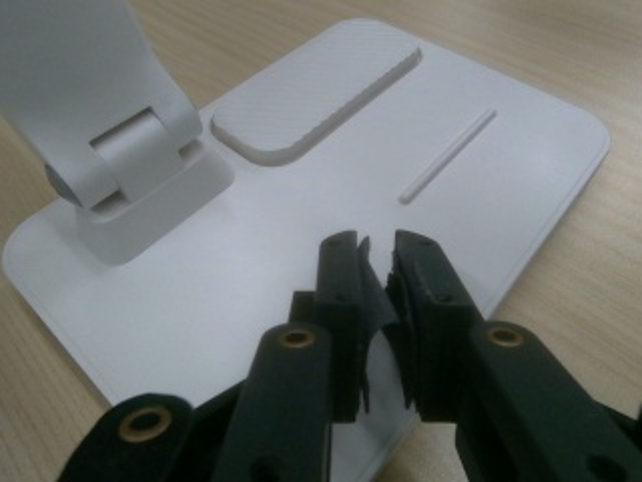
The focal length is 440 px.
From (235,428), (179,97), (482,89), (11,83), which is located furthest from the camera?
(482,89)

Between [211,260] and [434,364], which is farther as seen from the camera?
[211,260]

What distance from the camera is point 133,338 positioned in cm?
11.2

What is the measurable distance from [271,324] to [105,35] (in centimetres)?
7.9

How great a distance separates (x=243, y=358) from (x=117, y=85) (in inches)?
2.88

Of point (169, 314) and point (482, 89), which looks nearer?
point (169, 314)

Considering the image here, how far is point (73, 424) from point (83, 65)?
9.0 cm

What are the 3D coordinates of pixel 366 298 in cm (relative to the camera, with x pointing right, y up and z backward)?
(0.8, -1.1, -8.1)

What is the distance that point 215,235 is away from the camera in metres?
0.13

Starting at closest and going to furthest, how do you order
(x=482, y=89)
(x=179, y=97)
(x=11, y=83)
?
(x=11, y=83), (x=179, y=97), (x=482, y=89)

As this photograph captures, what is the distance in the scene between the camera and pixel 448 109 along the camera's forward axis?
15.6cm

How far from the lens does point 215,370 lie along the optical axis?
0.10 m

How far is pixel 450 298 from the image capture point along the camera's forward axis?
7.2cm

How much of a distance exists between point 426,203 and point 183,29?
18.3 centimetres

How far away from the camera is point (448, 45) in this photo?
0.694 ft

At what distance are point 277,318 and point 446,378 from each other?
52mm

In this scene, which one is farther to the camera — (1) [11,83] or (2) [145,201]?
(2) [145,201]

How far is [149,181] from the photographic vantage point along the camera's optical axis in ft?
0.39

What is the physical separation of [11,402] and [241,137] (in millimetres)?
100

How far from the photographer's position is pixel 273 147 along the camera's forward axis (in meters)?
0.14

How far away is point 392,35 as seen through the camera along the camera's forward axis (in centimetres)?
17.9

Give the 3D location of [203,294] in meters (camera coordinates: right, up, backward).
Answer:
(-0.031, -0.014, -0.118)

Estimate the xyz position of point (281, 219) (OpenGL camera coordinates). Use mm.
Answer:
(-11, 6, -130)
